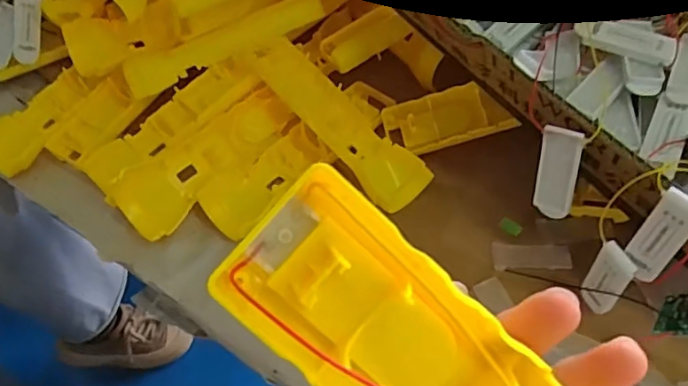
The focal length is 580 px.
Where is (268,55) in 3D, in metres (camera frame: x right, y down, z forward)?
(-0.058, -0.105, 0.443)

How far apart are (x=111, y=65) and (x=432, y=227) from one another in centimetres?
29.8

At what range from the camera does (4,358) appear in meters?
1.079

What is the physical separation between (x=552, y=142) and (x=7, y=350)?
1.118m

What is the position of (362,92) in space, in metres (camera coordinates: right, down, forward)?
(0.015, -0.082, 0.475)

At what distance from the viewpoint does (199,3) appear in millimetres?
477

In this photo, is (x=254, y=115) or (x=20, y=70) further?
(x=20, y=70)

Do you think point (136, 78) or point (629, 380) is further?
point (136, 78)

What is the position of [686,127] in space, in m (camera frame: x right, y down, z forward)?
(0.187, -0.036, 0.319)

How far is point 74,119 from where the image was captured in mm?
489

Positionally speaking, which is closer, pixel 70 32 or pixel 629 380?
pixel 629 380

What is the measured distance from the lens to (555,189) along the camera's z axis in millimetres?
325

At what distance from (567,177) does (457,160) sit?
0.363 ft

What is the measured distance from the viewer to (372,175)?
408mm

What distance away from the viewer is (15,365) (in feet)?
3.582

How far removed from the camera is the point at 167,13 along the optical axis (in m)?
0.486

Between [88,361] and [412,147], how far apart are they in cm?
95.9

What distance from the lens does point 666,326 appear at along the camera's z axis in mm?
292

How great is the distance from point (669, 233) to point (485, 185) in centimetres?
14.1

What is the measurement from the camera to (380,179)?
408 mm

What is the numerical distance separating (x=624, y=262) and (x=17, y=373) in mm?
1137

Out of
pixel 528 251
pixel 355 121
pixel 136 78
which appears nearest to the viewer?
pixel 528 251

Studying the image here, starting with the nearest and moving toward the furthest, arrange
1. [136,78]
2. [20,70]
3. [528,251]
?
[528,251] < [136,78] < [20,70]
